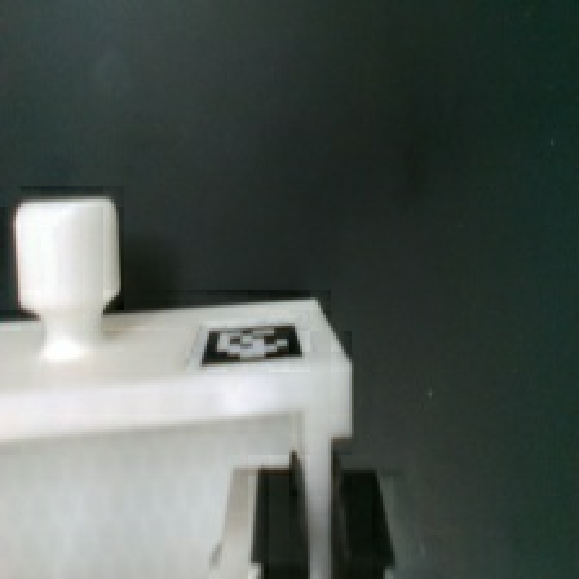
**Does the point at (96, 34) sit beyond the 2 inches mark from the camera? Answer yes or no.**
Yes

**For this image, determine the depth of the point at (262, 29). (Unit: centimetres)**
Somewhere near 11.9 centimetres.

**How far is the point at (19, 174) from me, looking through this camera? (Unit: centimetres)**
Estimated at 11.7 centimetres.

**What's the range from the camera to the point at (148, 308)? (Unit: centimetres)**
Roughly 12.4 centimetres from the viewpoint.

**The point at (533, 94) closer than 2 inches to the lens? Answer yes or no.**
No

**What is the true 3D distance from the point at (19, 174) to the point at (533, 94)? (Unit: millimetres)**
They're about 159 millimetres apart.

